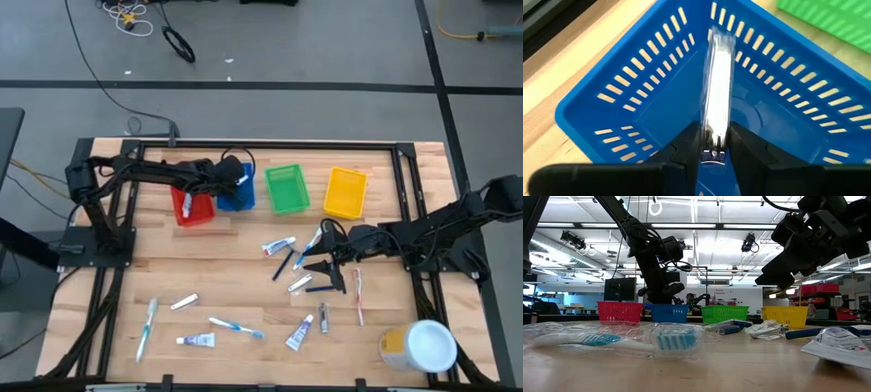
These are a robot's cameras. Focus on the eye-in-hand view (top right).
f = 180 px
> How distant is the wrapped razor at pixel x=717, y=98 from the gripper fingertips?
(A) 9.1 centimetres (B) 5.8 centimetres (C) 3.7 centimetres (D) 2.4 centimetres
D
